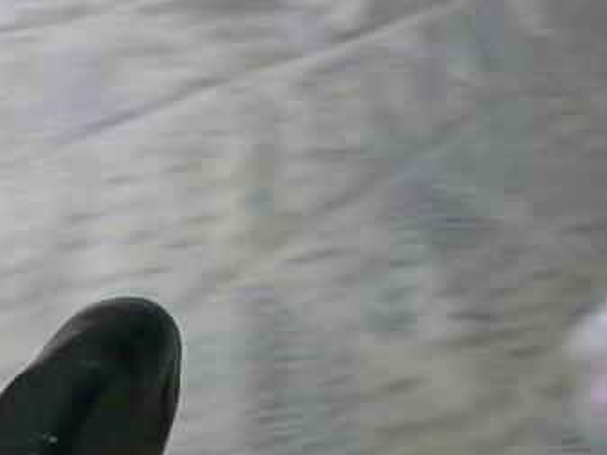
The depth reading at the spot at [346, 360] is 23.1 cm.
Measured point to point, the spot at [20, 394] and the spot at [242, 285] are 18.1 cm apart.
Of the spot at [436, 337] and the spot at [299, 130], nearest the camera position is the spot at [436, 337].
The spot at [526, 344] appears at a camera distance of 24.4 cm.
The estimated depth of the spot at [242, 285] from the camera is 25.3 cm.
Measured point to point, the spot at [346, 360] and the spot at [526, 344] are 6.4 cm apart.
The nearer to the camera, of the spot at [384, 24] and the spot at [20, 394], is the spot at [20, 394].
